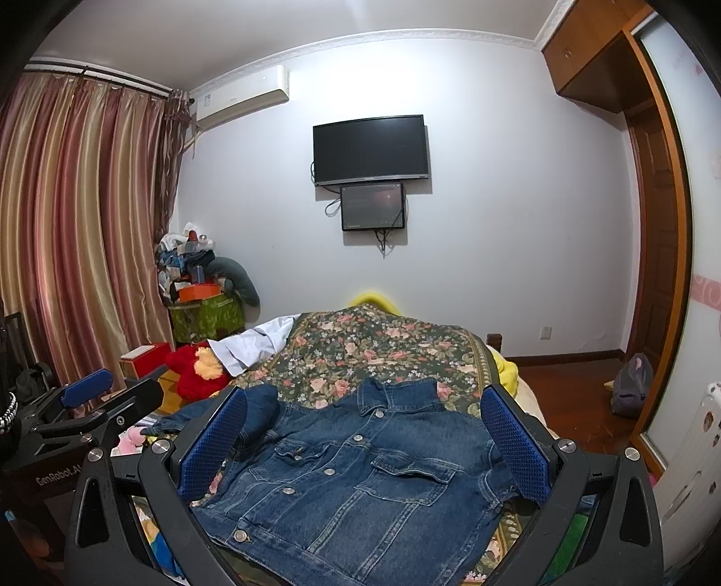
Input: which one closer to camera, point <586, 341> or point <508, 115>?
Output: point <508, 115>
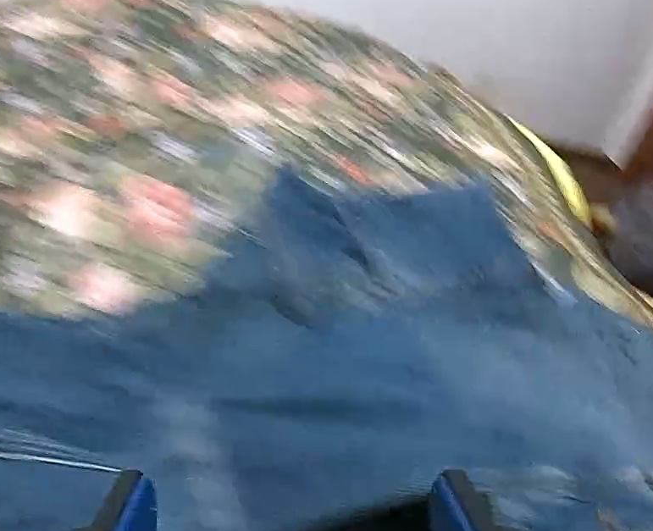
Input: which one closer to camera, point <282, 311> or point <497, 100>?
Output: point <282, 311>
